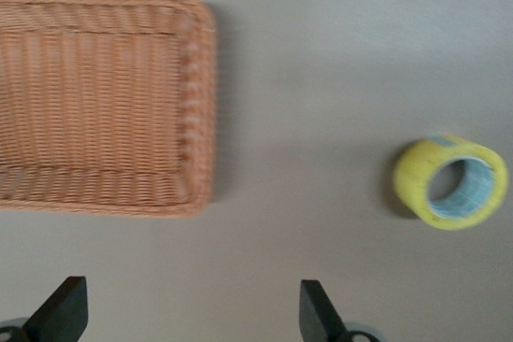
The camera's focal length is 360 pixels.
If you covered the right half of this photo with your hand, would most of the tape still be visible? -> no
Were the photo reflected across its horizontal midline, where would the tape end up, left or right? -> right
